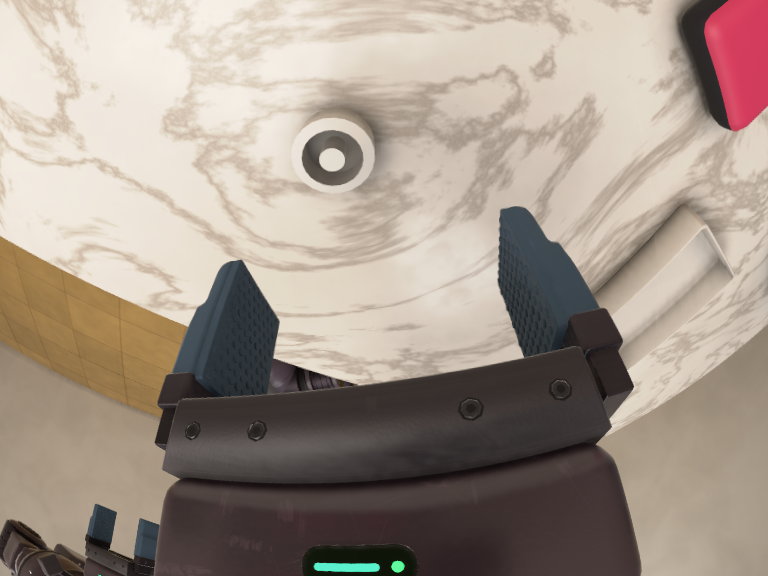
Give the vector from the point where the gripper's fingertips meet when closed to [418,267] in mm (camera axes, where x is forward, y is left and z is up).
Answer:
(213, -38, 14)

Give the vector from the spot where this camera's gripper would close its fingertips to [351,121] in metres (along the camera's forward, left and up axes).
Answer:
(0.084, 0.019, 0.106)

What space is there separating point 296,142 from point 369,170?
0.185ft

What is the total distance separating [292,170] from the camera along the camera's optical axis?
0.26 meters

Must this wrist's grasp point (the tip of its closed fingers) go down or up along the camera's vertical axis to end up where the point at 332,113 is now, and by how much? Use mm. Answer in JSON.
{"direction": "up", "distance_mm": 115}

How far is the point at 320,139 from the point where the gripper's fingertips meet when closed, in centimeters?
15.9

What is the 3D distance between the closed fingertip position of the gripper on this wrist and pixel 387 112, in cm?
16.0

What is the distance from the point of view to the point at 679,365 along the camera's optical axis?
22.74 inches

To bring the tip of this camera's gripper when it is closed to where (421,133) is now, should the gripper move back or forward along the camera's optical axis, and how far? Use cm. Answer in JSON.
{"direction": "forward", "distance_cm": 11.5}

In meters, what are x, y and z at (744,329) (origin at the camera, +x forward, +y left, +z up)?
(0.513, -0.878, -0.101)

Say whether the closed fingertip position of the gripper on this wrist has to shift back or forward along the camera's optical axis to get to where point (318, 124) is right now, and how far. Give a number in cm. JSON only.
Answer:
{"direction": "forward", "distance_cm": 8.2}

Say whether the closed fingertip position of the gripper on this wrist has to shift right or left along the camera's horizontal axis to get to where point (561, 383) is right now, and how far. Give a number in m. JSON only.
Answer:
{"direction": "right", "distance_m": 0.037}

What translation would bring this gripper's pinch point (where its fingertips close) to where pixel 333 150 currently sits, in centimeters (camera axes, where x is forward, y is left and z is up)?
(9.3, 3.1, 8.8)

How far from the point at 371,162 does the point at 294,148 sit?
5.6cm

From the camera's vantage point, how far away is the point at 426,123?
0.789 feet

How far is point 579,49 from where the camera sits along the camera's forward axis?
19.0cm

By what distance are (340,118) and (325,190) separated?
58 mm

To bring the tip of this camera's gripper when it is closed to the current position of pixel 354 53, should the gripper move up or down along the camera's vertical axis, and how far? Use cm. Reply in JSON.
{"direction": "up", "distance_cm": 15.5}

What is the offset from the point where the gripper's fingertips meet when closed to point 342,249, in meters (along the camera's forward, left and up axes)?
(0.193, 0.036, 0.030)

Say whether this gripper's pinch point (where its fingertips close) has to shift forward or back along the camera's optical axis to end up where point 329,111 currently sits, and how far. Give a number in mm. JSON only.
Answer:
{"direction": "forward", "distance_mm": 92}
